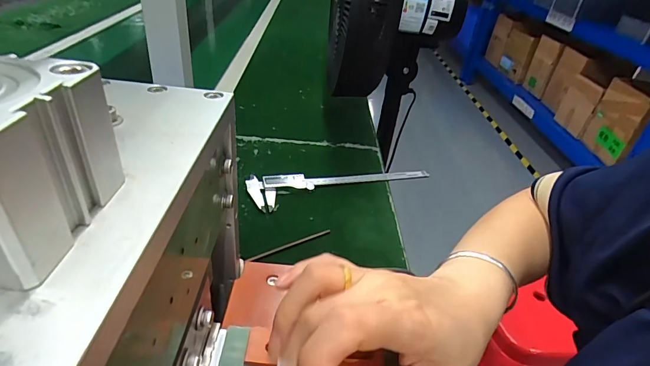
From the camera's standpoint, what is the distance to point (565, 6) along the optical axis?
88.27 inches

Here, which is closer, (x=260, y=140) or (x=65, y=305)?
(x=65, y=305)

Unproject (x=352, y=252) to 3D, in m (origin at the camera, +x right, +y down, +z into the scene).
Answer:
(0.034, 0.086, 0.472)

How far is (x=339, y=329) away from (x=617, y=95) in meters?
2.101

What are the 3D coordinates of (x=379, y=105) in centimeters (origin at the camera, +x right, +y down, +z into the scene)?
(11.8, -16.8, 82.9)

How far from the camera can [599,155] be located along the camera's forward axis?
1.962 metres

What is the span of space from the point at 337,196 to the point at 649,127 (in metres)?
1.711

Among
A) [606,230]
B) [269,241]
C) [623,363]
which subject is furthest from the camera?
[269,241]

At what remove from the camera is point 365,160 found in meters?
0.676

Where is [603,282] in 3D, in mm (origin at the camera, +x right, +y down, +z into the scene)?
(176, 63, 242)

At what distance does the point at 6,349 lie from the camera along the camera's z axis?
0.084 metres

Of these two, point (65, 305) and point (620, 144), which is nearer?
point (65, 305)

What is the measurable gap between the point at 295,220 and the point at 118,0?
119.1cm

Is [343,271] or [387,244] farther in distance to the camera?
[387,244]

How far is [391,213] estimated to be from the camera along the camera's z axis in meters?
0.535

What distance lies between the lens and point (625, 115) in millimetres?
1649

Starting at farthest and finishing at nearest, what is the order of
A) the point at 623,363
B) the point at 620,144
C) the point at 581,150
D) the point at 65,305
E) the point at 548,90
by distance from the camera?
the point at 548,90
the point at 581,150
the point at 620,144
the point at 623,363
the point at 65,305

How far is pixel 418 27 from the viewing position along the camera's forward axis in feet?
2.210

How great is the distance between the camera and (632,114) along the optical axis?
1.624 m

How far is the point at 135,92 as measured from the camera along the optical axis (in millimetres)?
197

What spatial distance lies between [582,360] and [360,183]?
388 millimetres

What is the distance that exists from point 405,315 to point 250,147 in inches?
19.62

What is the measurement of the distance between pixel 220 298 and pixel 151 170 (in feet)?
0.485
